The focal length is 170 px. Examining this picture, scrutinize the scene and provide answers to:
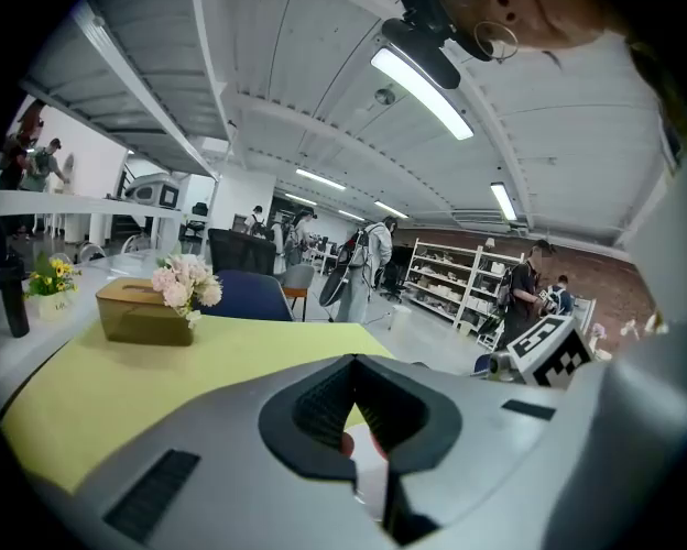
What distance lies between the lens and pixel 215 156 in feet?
11.818

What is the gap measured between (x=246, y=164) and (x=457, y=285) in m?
6.741

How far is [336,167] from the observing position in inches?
142.97

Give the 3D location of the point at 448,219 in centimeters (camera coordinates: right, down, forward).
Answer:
(308.3, -164.0, 425.1)

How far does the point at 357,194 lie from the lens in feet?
15.759

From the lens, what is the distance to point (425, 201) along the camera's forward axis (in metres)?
3.989

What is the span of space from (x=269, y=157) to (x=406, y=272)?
5.137 m

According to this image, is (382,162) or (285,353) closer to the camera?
(285,353)

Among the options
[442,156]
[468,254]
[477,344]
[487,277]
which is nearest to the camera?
[442,156]

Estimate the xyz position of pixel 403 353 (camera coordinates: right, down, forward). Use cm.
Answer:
(79.3, 105.3, 201.9)

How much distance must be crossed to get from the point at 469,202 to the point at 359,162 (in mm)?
2704

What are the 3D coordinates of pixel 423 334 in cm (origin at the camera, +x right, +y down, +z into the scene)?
(143.8, 109.3, 273.7)

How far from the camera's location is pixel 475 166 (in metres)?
1.945

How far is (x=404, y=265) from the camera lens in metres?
5.159

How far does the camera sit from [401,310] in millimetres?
2579

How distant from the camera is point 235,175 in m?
4.076

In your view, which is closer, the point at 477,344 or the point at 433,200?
the point at 477,344

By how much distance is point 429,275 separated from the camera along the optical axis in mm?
4384

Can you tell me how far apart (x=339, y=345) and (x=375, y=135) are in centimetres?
300.2

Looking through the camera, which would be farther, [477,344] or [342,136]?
[477,344]

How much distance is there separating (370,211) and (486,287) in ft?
12.936

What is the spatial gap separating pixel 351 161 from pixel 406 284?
12.385 feet

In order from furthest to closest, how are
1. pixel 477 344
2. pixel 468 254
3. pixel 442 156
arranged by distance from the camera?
pixel 468 254, pixel 477 344, pixel 442 156
